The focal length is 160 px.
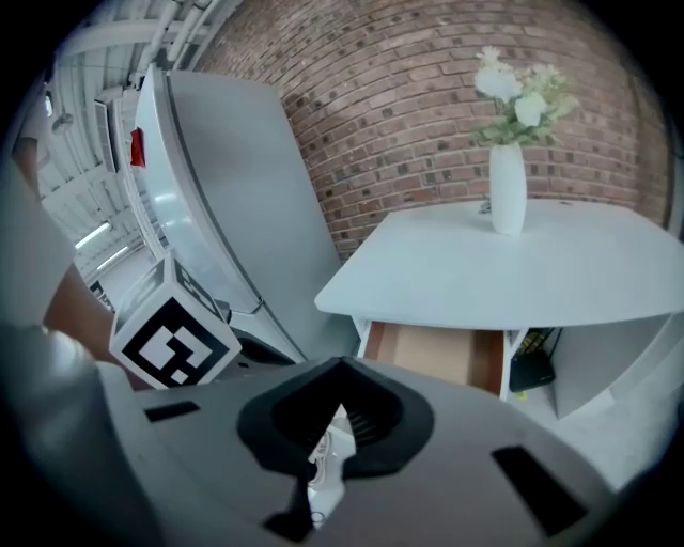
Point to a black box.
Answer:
(532,368)

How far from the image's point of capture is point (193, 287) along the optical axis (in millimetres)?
95

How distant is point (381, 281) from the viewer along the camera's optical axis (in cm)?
26.4

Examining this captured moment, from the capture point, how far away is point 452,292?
0.621 ft

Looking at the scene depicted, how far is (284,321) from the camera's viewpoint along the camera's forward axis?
55.2 centimetres

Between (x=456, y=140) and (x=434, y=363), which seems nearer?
(x=434, y=363)

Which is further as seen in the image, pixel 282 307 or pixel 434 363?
pixel 282 307

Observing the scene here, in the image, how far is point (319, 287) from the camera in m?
0.726

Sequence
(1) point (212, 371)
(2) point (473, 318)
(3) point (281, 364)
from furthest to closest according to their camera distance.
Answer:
(3) point (281, 364)
(2) point (473, 318)
(1) point (212, 371)

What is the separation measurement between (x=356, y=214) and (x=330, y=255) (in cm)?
24.4

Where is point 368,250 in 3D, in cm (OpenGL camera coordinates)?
(6.0, 6.0, -39.2)

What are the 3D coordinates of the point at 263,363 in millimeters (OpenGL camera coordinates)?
(-88, -97, -154)

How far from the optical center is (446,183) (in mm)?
526

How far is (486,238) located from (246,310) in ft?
2.095

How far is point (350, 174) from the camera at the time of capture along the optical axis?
2.189ft

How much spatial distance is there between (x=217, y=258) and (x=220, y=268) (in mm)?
31

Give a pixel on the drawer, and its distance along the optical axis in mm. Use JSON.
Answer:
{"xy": [434, 356], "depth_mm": 339}

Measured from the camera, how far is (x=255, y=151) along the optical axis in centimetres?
44.1

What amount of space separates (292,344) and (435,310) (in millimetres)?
549
